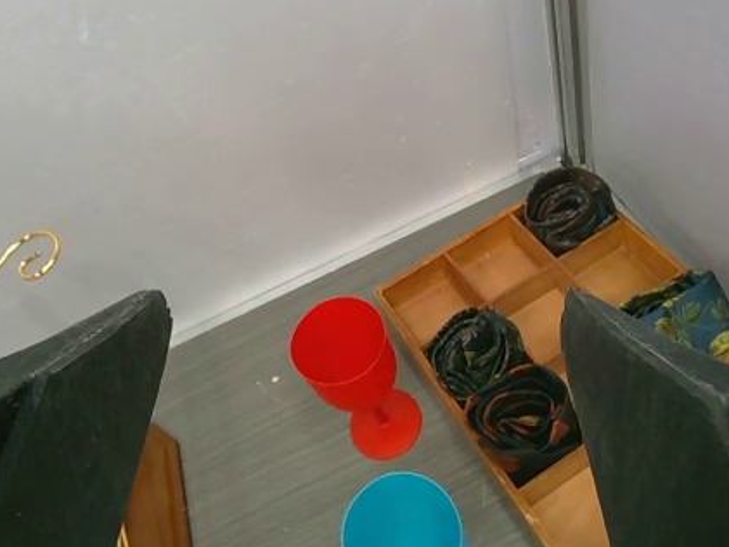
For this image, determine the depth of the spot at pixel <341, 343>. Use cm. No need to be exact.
Looks like 61 cm.
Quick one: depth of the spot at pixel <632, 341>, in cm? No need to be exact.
That's 11 cm.
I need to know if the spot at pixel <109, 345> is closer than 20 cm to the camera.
Yep.
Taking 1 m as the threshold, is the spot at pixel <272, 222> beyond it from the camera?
Nope.
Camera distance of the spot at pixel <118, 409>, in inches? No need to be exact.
Roughly 5 in.
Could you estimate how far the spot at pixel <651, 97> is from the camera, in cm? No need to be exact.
It's roughly 63 cm from the lens.
